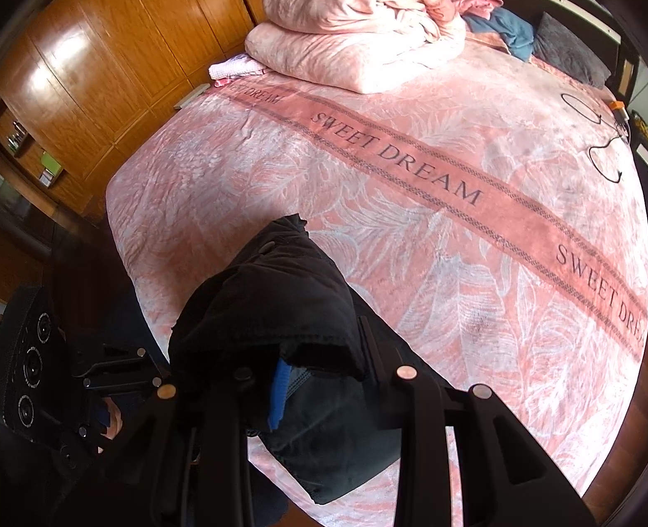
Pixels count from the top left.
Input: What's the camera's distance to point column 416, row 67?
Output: 53.9 cm
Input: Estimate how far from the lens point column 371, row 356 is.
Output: 9.0 cm
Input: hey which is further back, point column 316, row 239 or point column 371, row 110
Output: point column 371, row 110
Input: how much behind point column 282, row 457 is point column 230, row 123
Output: 40.0 cm
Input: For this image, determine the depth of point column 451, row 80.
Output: 52.9 cm
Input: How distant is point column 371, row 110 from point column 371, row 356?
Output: 59.1 cm
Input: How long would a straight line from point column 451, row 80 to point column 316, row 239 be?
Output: 63.8 cm
